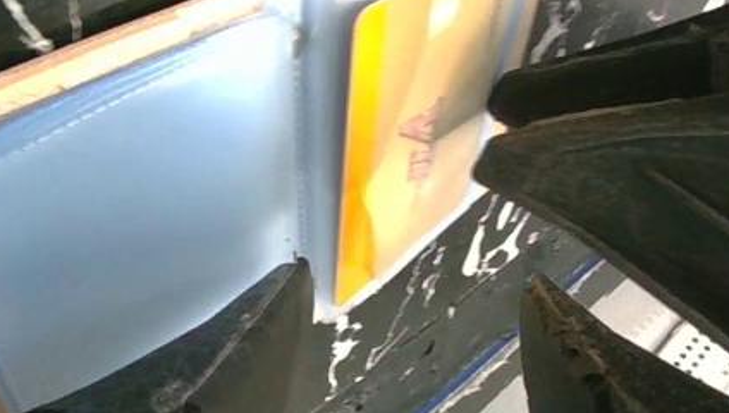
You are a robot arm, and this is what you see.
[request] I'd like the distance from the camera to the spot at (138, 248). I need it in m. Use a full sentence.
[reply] The depth of the spot at (138, 248) is 0.131 meters.
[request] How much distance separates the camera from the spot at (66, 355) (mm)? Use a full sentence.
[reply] Looking through the camera, the spot at (66, 355) is about 131 millimeters away.
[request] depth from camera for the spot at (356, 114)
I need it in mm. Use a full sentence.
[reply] The spot at (356, 114) appears at a camera distance of 152 millimeters.
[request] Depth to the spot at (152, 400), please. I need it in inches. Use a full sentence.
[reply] Along the camera's viewing axis, the spot at (152, 400) is 3.2 inches out.
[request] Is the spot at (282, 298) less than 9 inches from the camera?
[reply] Yes.
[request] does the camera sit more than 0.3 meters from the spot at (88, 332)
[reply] No.
